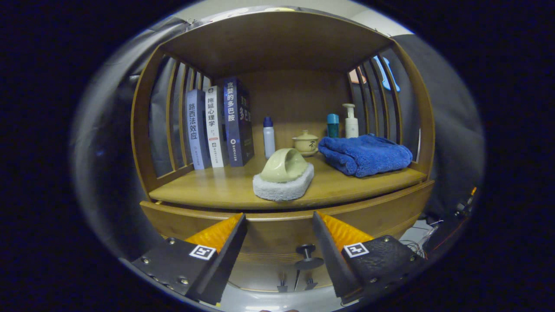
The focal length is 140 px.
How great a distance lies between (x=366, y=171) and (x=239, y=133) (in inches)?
11.26

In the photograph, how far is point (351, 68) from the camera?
0.372 m

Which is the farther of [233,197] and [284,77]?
[284,77]

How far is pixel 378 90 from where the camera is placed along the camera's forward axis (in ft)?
0.963

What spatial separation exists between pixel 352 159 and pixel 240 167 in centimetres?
24.3

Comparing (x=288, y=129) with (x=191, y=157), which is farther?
(x=288, y=129)

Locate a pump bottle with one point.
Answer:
(351, 121)

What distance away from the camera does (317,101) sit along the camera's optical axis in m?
0.466

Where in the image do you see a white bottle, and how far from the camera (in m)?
(269, 137), 0.394 m

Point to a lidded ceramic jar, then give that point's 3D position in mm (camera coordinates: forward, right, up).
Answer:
(306, 143), at (393, 81, 41)

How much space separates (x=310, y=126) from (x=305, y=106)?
0.290 ft

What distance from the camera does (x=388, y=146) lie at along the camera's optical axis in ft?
0.755

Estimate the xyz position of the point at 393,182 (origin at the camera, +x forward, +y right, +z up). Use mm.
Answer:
(171, 190, -48)

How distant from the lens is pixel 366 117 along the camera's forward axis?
1.224 ft

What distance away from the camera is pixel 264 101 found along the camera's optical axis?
465mm

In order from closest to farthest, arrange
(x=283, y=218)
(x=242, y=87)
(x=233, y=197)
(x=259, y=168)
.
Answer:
(x=283, y=218), (x=233, y=197), (x=259, y=168), (x=242, y=87)

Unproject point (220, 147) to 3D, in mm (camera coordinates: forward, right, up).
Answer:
(341, -144, 26)

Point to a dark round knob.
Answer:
(307, 256)

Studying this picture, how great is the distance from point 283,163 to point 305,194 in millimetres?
54

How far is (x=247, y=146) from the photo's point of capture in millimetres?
405

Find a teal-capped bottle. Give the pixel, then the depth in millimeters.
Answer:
[333,125], 400 millimeters

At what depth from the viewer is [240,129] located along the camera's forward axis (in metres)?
0.342

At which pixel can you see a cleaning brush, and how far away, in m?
[285,174], 0.167 m
